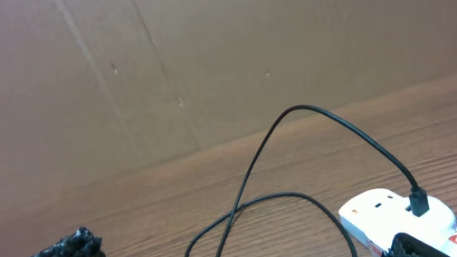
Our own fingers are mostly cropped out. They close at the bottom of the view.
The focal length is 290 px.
Q1. Is 30 cm more than the distance from the fingertips to the white power strip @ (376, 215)?
1. No
2. Yes
A1. 2.

